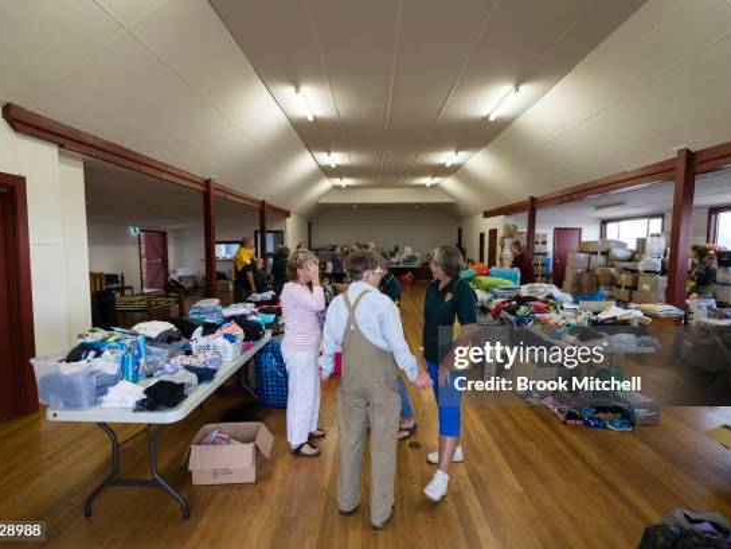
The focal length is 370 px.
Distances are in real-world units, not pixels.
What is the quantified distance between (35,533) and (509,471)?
9.11 ft

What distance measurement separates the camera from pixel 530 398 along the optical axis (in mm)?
3637

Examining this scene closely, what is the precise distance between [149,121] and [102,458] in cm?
324

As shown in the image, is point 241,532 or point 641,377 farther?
point 641,377

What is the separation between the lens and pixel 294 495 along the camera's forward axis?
7.34 ft

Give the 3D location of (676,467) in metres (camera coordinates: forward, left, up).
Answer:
(2.56, -2.16, -1.34)

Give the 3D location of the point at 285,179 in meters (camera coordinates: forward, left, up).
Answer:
(8.70, 1.89, 2.24)

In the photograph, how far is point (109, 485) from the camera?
2129 mm

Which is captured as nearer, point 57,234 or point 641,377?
point 57,234

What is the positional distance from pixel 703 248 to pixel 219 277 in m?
12.7

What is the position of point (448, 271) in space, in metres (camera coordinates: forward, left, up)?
(2.15, -0.48, 0.02)

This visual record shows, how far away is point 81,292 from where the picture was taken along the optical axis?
358 cm

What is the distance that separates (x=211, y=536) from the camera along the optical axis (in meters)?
1.92

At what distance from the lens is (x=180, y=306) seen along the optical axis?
7926mm

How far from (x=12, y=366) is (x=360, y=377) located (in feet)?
10.6

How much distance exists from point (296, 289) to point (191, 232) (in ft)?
42.6

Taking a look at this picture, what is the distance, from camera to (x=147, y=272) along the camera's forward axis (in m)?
12.9

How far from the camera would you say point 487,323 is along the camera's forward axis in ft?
13.9

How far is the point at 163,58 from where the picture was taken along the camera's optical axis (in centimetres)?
322

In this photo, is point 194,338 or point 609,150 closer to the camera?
point 194,338

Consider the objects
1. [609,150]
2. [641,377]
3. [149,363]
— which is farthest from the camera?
[609,150]

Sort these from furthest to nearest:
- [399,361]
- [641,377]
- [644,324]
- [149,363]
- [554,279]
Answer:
[554,279] > [641,377] > [644,324] > [149,363] > [399,361]

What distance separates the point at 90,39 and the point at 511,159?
6.63 m
